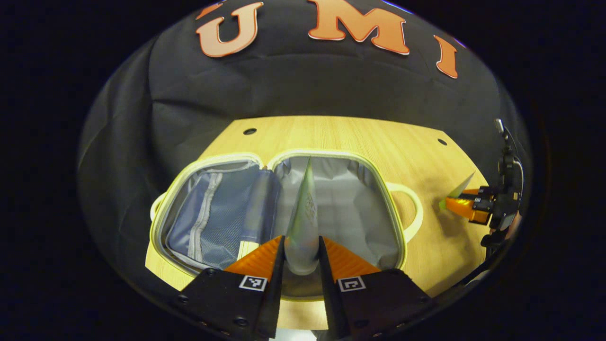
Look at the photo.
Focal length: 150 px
the point at x=236, y=135 range from camera (centimetres)	52.5
the point at x=263, y=159 depth estimate (centimetres)	41.3
closer to viewer the point at x=382, y=128 vs the point at x=298, y=158	point at x=298, y=158
